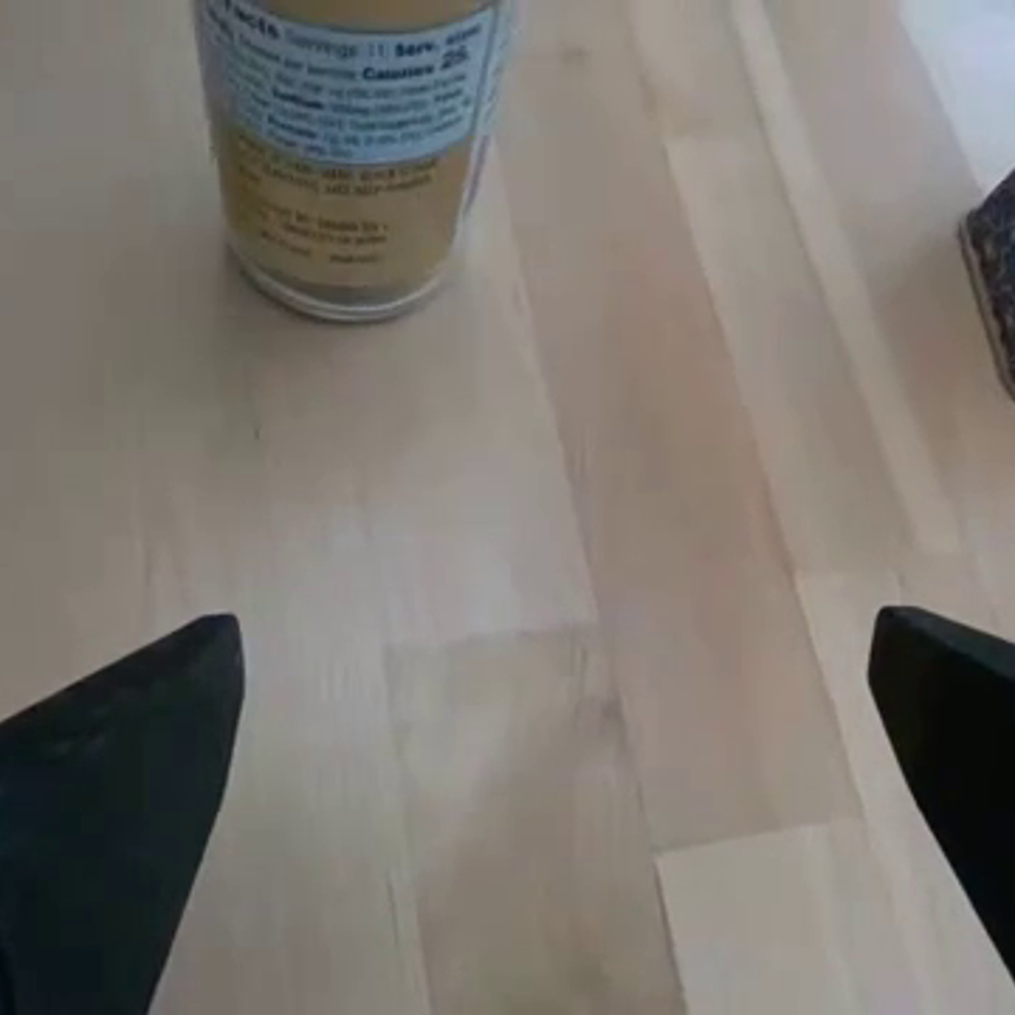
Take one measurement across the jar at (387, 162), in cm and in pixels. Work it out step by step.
True size: about 5.3 cm
Edges: (218, 162), (483, 162)
Apparent size = 483 - 218 = 265 px
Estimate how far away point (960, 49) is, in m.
0.29
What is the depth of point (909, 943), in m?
0.18
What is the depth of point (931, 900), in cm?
18.6
